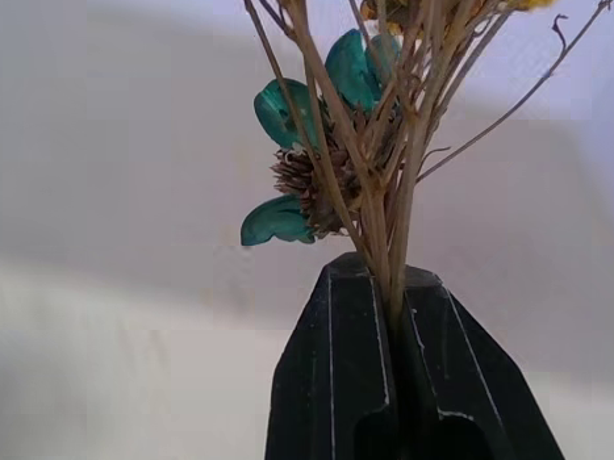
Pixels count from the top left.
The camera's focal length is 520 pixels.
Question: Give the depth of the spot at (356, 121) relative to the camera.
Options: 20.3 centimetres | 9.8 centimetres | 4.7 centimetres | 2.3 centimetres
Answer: 9.8 centimetres

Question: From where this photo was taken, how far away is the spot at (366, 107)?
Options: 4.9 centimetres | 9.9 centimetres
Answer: 9.9 centimetres

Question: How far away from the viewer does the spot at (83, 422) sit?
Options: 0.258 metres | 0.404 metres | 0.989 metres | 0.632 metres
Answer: 0.258 metres

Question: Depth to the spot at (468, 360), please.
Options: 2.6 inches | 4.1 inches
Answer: 2.6 inches

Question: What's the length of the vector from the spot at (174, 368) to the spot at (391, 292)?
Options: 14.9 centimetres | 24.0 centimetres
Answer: 24.0 centimetres

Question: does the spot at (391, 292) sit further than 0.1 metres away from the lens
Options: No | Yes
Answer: No

